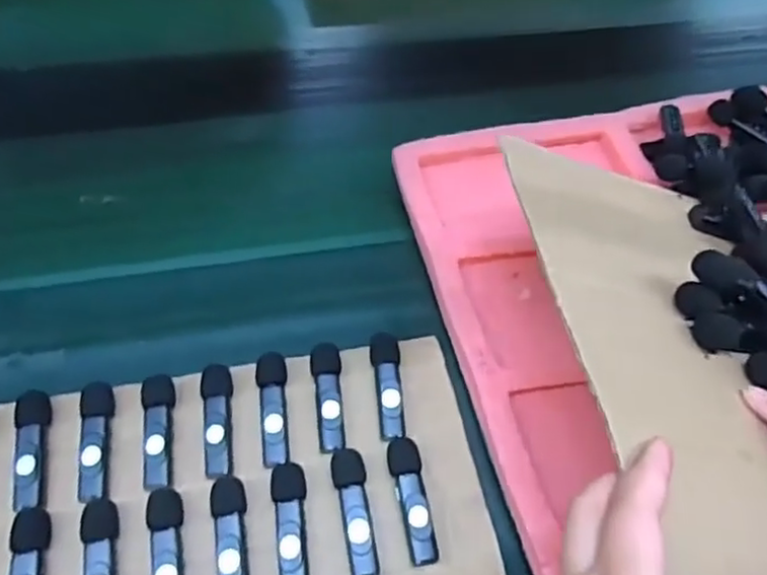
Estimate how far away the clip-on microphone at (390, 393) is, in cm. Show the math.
Edge pixels: (383, 333), (393, 439)
Actual span across the view ≈ 6.7 cm
Span in pixels = √((393 − 383)² + (439 − 333)²) = 106 px
Focal length ≈ 660 px
Distance from the camera = focal length × actual span ÷ span in pixels = 660 × 6.7 ÷ 106 = 41.7 cm
